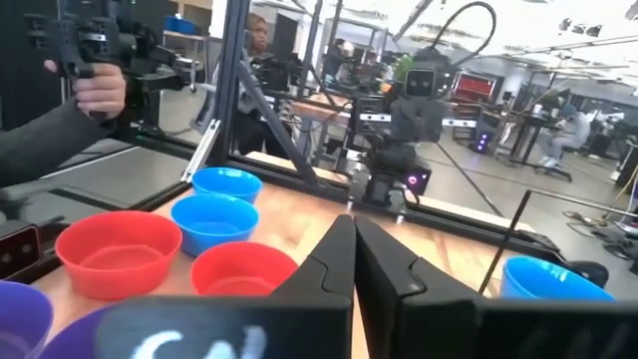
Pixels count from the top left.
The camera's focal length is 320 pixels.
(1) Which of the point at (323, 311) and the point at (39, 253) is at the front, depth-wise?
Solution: It looks like the point at (323, 311) is nearer.
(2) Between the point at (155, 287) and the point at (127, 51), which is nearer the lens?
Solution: The point at (155, 287).
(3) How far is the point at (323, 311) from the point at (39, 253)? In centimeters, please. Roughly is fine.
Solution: Just about 36cm.
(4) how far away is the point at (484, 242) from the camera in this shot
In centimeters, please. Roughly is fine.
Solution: Around 55cm.
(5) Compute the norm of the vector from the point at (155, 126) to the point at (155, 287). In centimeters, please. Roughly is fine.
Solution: ~43cm
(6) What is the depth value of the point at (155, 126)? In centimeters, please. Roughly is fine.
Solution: 66cm, roughly.
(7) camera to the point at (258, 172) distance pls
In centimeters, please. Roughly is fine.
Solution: Estimated at 62cm.
